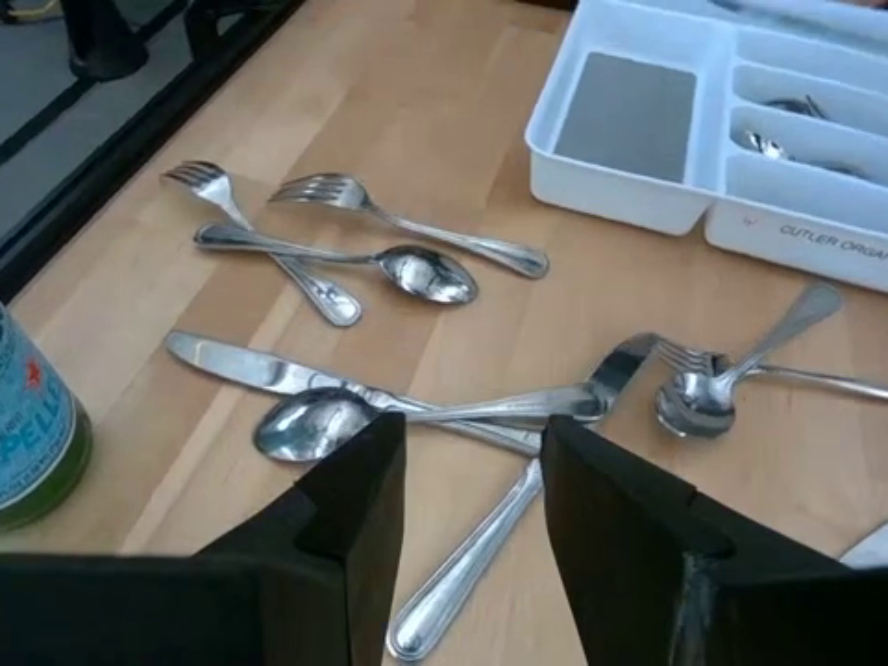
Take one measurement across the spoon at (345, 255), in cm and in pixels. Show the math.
Actual size ≈ 17.6 cm
Opposite edges: (209, 224), (476, 285)
Size in pixels = √((476 − 209)² + (285 − 224)²) = 274 px
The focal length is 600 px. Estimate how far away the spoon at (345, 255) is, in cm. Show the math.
Depth = focal length × actual size ÷ size in pixels = 600 × 17.6 ÷ 274 = 38.5 cm
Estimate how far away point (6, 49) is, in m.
2.132
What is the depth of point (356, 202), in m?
0.388
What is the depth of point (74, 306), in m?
0.350
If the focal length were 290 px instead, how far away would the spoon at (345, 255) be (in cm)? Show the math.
Depth = focal length × actual size ÷ size in pixels = 290 × 17.6 ÷ 274 = 18.6 cm
